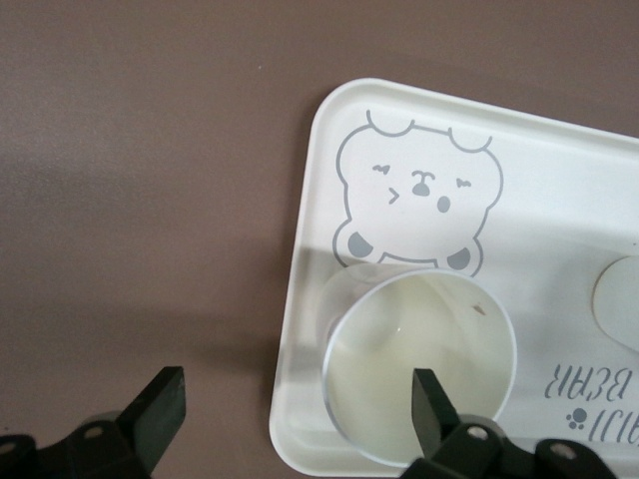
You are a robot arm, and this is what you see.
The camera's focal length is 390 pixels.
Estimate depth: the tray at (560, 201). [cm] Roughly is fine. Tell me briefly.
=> About 24 cm from the camera.
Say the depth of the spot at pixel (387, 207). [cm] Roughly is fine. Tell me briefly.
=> The spot at pixel (387, 207) sits about 22 cm away.
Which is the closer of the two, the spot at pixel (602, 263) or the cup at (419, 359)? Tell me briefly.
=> The cup at (419, 359) is nearer.
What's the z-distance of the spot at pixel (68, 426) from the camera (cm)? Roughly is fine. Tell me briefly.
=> About 20 cm from the camera.
